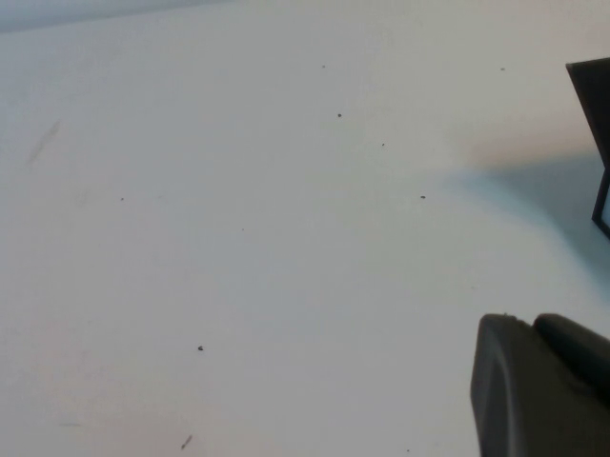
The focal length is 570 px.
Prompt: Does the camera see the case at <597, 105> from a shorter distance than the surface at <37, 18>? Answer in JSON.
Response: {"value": true}

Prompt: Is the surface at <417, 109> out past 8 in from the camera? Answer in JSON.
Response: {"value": true}

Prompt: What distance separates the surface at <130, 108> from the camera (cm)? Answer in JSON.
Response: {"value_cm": 54.8}

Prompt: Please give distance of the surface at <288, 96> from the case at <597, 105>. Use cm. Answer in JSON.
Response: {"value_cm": 27.7}

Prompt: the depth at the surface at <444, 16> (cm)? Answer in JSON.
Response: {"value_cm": 59.1}

